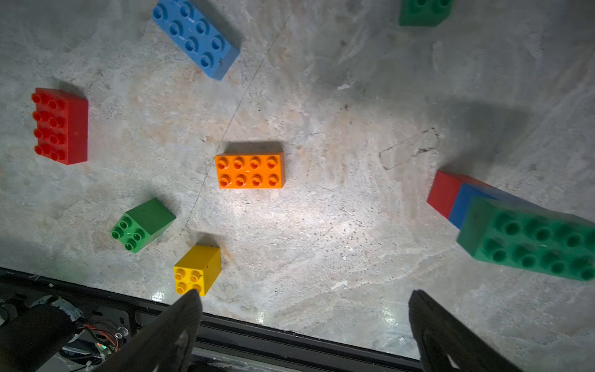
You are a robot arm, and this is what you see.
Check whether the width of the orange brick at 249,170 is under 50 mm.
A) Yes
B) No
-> A)
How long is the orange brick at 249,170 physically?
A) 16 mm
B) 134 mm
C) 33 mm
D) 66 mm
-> D)
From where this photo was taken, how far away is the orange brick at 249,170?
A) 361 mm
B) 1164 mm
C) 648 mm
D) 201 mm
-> D)
